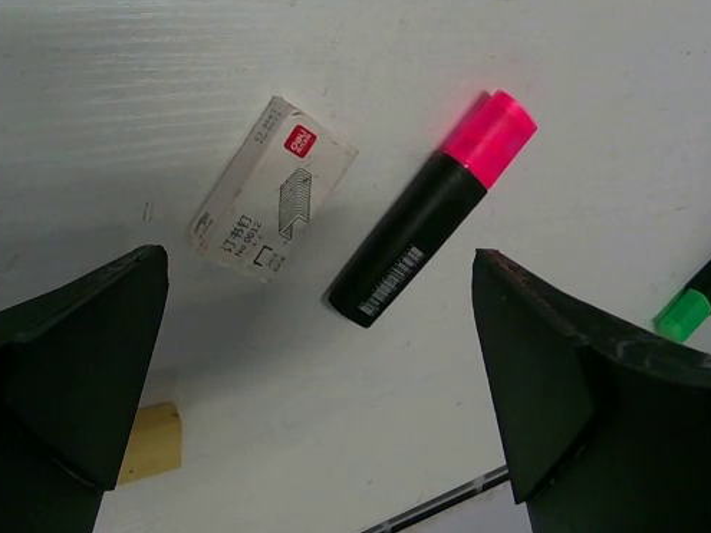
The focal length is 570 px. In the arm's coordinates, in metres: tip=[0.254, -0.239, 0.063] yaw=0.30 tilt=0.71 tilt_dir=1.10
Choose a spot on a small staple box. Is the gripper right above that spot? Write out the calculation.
Small staple box: pixel (273, 188)
Going straight down, the gripper lands at: (263, 213)
Gap right in the image ≈ 0.004 m
Gap up in the image ≈ 0.007 m
Image right, in the arm's axes = (cos(yaw), sin(yaw)) = (cos(0.30), sin(0.30)) = (0.955, 0.296)
Image up, in the arm's axes = (-sin(yaw), cos(yaw)) = (-0.296, 0.955)
Move = gap right · image right + gap up · image up = 0.004 · (0.955, 0.296) + 0.007 · (-0.296, 0.955) = (0.002, 0.008) m
New position = tip + move = (0.254, -0.239) + (0.002, 0.008) = (0.256, -0.231) m
Distance to move = √(0.002² + 0.008²) = 0.008 m
Lined up (within 0.02 m)? 0.008 < 0.02, so yes
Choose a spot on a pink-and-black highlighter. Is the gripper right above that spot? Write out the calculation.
Pink-and-black highlighter: pixel (431, 213)
Going straight down, the gripper lands at: (263, 213)
Gap right in the image ≈ 0.068 m
Gap up in the image ≈ -0.016 m
Image right, in the arm's axes = (cos(yaw), sin(yaw)) = (cos(0.30), sin(0.30)) = (0.955, 0.296)
Image up, in the arm's axes = (-sin(yaw), cos(yaw)) = (-0.296, 0.955)
Move = gap right · image right + gap up · image up = 0.068 · (0.955, 0.296) + (-0.016) · (-0.296, 0.955) = (0.070, 0.005) m
New position = tip + move = (0.254, -0.239) + (0.070, 0.005) = (0.324, -0.234) m
Distance to move = √(0.070² + 0.005²) = 0.070 m
Lined up (within 0.02 m)? 0.070 ≥ 0.02, so no
